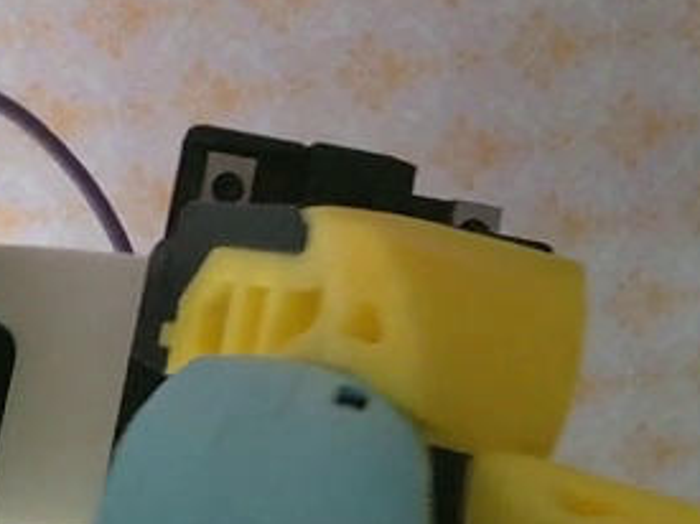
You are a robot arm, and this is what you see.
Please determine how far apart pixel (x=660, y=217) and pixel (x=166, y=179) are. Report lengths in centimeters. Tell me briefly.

I'd say 38.0 cm.

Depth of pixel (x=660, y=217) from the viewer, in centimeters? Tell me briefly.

80.1 cm from the camera.

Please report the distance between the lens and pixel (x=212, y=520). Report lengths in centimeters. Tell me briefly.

That's 7.8 cm.

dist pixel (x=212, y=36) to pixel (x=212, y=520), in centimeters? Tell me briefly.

It's about 65.4 cm.

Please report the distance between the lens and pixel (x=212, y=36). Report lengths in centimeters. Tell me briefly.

It's about 70.0 cm away.

